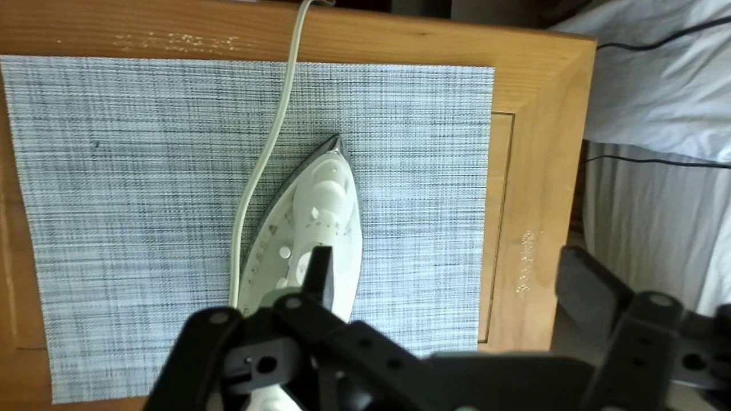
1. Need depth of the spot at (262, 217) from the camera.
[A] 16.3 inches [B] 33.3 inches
A
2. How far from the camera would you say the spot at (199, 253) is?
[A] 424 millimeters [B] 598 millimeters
A
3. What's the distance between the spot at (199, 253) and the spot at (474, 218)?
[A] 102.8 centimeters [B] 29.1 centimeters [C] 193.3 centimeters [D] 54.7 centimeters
B
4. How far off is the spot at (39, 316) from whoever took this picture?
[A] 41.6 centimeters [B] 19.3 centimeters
A
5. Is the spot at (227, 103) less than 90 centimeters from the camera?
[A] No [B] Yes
B
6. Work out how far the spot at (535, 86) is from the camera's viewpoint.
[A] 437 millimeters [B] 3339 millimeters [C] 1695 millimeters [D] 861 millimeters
A
